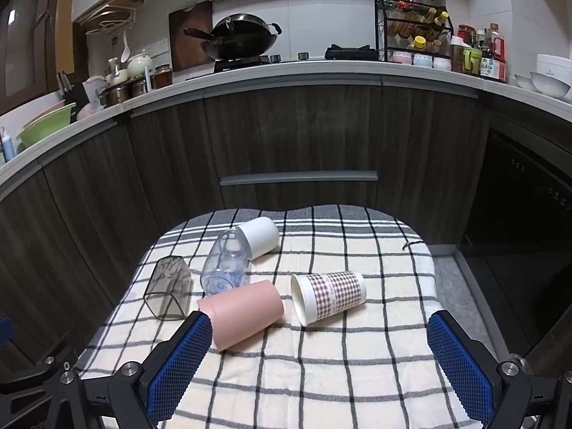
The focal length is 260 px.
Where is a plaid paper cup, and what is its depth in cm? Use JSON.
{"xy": [330, 294], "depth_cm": 32.6}
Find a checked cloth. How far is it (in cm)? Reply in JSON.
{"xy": [315, 391], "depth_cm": 26.8}
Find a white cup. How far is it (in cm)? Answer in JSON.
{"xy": [259, 234], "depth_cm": 43.6}
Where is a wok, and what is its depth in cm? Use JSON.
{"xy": [239, 38], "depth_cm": 72.5}
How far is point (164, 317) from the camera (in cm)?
35.1
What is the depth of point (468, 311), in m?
0.878
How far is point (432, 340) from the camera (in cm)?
10.1
